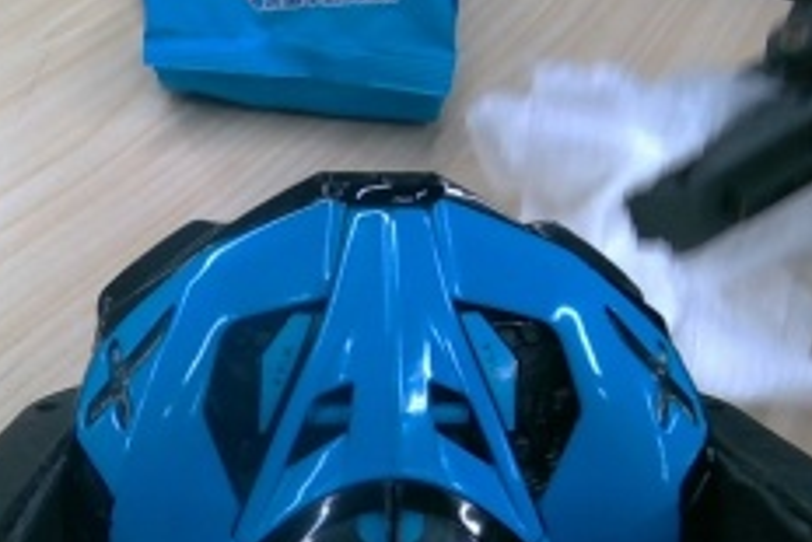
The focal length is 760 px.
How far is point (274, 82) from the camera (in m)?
0.277
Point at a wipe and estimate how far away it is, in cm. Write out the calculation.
Position in the image: (285, 36)
Edge pixels: (145, 41), (453, 41)
Size in the image = 453 - 145 = 308 px
Actual size ≈ 10.7 cm
Distance from the camera = focal length * actual size / size in the image = 760 * 10.7 / 308 = 26.4 cm
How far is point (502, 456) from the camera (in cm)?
7.1
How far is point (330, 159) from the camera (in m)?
0.289
